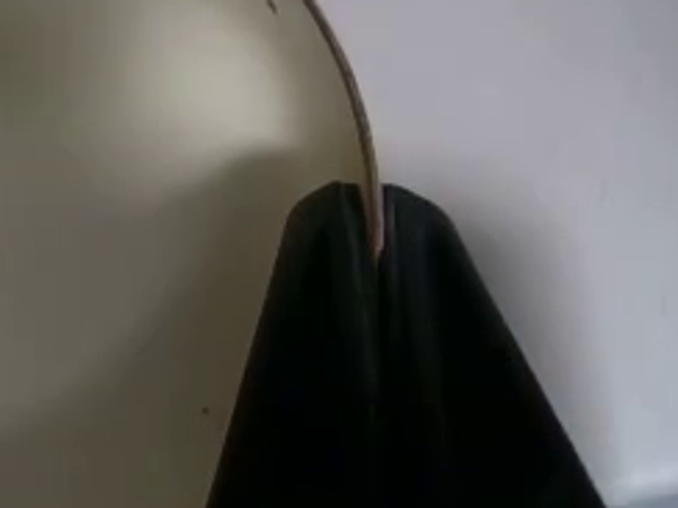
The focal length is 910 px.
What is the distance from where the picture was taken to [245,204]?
0.161 m

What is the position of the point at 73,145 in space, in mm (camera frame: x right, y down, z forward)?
(-50, -21, 168)

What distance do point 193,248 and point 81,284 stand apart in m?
0.023

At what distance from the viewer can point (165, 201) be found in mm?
167

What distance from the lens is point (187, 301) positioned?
16.5 centimetres

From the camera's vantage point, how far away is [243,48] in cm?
15.6

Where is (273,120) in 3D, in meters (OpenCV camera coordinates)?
(-0.012, -0.023, 0.157)

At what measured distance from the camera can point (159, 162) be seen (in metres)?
0.166

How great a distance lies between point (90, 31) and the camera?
16.4 centimetres

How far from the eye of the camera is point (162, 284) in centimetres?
16.7

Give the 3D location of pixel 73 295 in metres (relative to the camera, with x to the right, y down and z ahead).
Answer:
(-0.050, 0.008, 0.170)

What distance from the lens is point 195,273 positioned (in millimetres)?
164

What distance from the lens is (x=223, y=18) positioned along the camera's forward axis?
15.6 cm

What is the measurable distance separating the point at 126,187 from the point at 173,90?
0.020m
